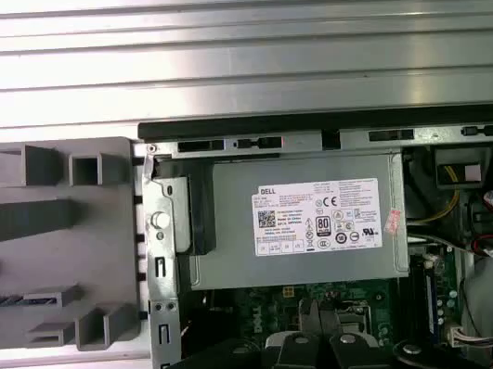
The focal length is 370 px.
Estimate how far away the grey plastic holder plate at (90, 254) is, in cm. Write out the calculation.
True size ≈ 19.8 cm
Edge pixels: (69, 141), (69, 342)
Size in the image = 342 - 141 = 201 px
Depth = focal length · true size / size in the image = 370 · 19.8 / 201 = 36.4 cm
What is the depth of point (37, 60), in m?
0.38
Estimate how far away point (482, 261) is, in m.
0.38
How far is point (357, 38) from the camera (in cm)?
38.7
